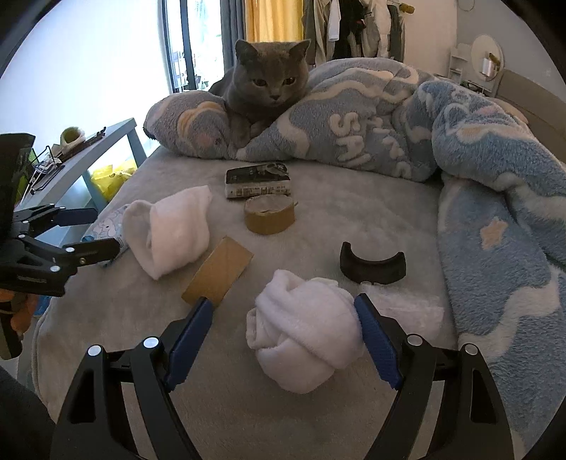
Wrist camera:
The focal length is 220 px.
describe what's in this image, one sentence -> A wrist camera view of a bed with a grey sheet, where black gripper jaws reach toward a crumpled white bundle among other small items, with a cat and a patterned blanket behind.
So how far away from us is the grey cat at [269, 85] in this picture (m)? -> 0.230
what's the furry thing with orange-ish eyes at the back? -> It's a grey cat.
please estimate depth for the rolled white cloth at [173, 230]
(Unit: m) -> 0.133
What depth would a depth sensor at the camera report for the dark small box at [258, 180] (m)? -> 0.224
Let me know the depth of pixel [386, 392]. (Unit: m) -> 0.097
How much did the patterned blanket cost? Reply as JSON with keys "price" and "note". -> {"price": null, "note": "can't tell the price from the photo"}
